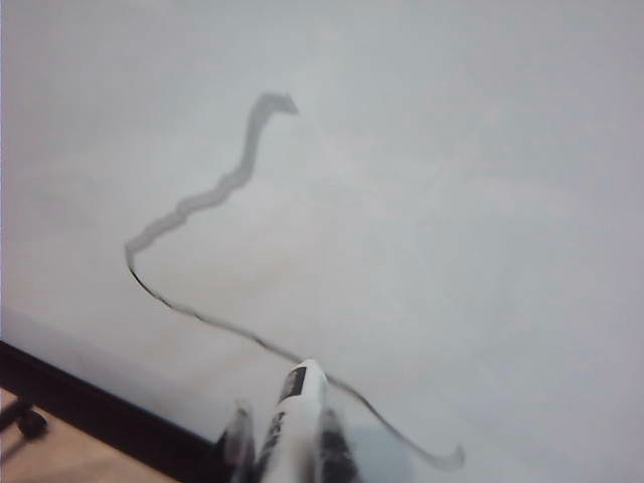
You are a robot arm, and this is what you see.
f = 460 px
Could you tell me how far apart the surface at 362,392 and the surface at 482,417 really are? Give it in mm. Leave out the unit.
68

What's the camera depth reading for the surface at 368,22? Give it in mm. Leave out the unit.
184

Guess how far the surface at 433,294 is from the lens. Give it in mm. Leave out the unit.
226

Report the depth value at the surface at 482,417. Give it in mm. Leave out the unit.
246

So how far away from us is the surface at 466,132 in this picture? Give it in mm. Leave out the unit.
187

